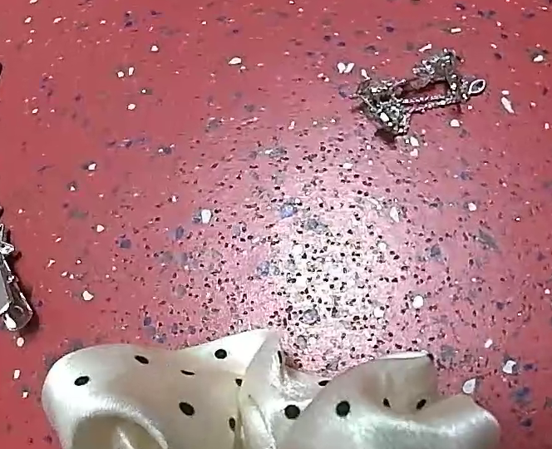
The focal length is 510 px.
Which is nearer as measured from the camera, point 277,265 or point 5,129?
point 277,265

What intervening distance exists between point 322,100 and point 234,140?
0.026m

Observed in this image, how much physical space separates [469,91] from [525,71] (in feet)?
0.068

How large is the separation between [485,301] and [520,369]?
18mm

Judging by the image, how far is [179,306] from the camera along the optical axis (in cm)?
12.4

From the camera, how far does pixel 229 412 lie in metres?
0.092

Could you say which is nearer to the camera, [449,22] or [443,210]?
[443,210]

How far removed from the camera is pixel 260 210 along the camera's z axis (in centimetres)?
13.0

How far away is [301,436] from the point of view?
77 millimetres

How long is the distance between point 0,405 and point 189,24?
12.7 centimetres

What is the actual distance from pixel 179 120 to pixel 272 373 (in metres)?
0.080

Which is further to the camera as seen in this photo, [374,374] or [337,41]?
[337,41]

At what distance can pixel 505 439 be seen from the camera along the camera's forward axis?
10.0 centimetres

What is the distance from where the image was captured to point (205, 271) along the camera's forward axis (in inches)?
4.98

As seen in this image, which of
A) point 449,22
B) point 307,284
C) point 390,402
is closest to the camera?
point 390,402

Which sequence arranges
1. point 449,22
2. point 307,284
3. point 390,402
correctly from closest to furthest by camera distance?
point 390,402
point 307,284
point 449,22

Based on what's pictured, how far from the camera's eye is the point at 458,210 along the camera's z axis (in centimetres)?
12.2

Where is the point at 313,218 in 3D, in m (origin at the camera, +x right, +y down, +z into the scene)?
(0.009, -0.002, 0.127)

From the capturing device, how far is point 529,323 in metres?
0.109

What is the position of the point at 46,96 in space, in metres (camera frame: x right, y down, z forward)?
(-0.078, -0.046, 0.159)

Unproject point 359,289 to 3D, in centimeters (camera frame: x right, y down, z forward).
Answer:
(2.0, 1.5, 11.9)

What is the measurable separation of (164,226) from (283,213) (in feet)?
0.103

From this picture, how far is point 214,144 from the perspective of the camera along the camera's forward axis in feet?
0.457
